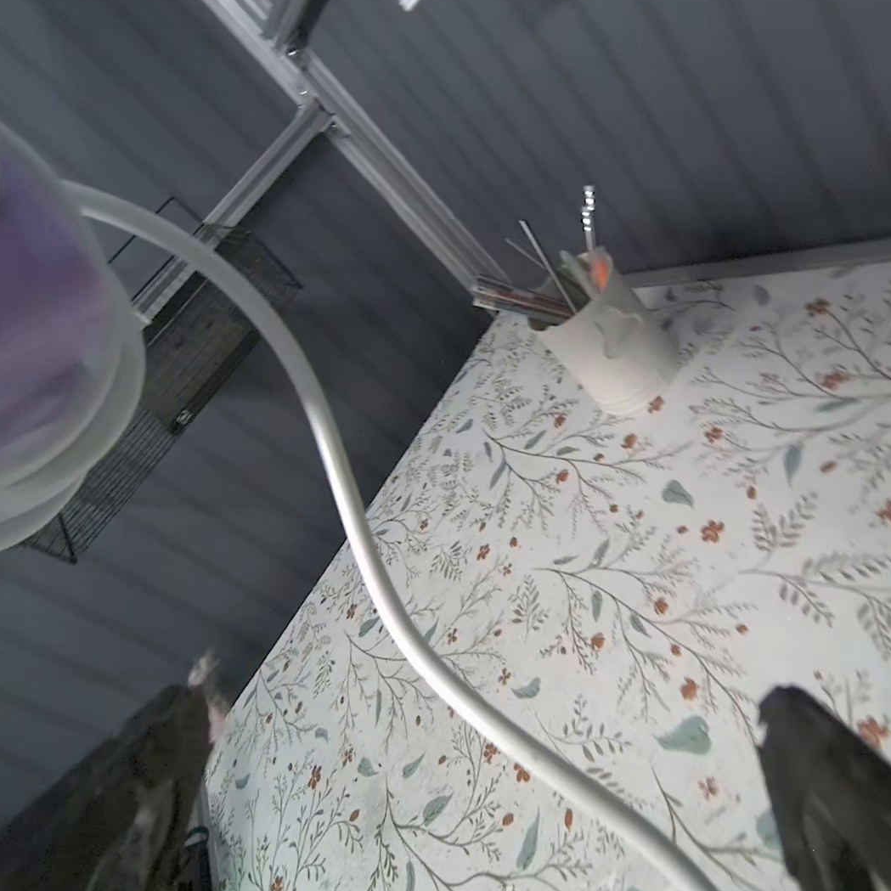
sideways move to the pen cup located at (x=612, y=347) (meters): right 0.10
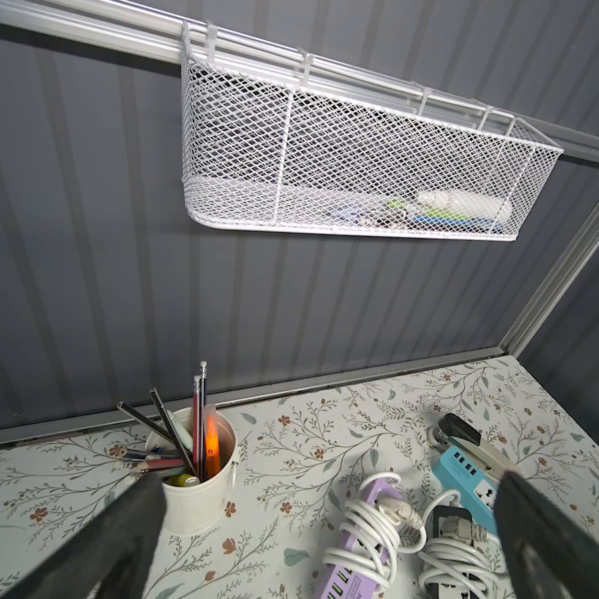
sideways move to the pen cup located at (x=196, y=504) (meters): left 0.14
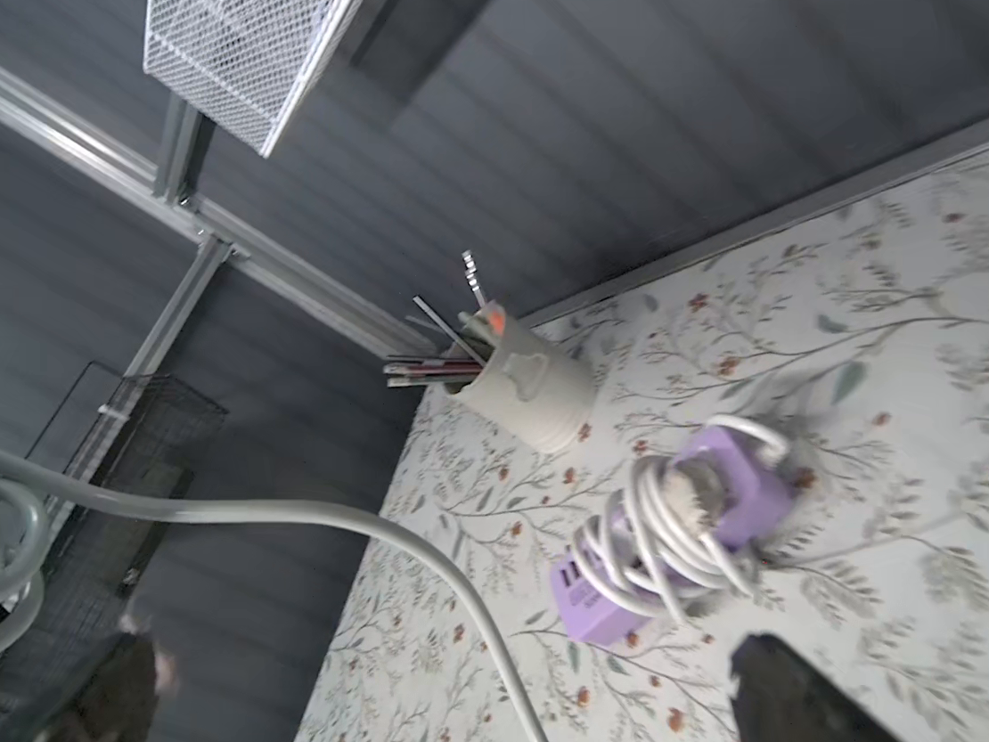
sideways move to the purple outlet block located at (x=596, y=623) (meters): right 0.09
